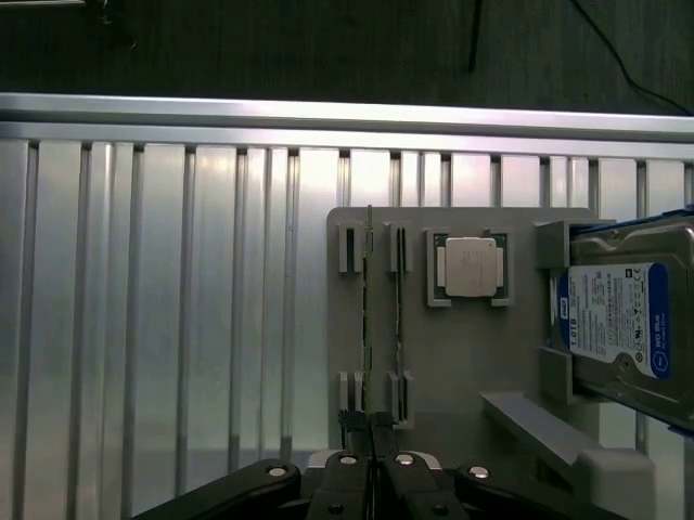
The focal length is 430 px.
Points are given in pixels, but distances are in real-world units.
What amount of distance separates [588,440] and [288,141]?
10.93 inches

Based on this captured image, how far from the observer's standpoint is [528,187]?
33.3cm

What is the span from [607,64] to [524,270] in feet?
4.116

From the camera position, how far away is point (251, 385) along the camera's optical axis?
32.1cm

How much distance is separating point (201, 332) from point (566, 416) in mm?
286

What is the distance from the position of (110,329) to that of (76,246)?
6.8 cm

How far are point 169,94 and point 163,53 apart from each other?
0.393 ft

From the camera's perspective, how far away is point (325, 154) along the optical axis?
32.9 cm

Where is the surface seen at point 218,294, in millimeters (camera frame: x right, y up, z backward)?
(-96, -22, -323)

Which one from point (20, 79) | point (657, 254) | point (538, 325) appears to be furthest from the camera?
point (20, 79)

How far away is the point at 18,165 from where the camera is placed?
32.0 centimetres

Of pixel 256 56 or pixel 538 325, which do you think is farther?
pixel 256 56

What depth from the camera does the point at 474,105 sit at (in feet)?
3.928

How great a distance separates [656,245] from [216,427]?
30.6cm

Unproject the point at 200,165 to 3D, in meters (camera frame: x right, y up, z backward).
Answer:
(-0.112, 0.076, -0.326)

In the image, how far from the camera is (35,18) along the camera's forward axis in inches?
45.78

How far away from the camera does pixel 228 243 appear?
1.065 feet

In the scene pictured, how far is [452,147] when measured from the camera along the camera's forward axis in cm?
33.3

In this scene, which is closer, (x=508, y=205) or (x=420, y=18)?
(x=508, y=205)

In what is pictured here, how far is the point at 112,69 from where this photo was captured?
1.163 m

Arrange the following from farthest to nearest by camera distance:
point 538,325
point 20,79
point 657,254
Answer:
point 20,79
point 538,325
point 657,254

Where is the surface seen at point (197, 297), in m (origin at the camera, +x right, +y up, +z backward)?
(-0.112, -0.025, -0.323)
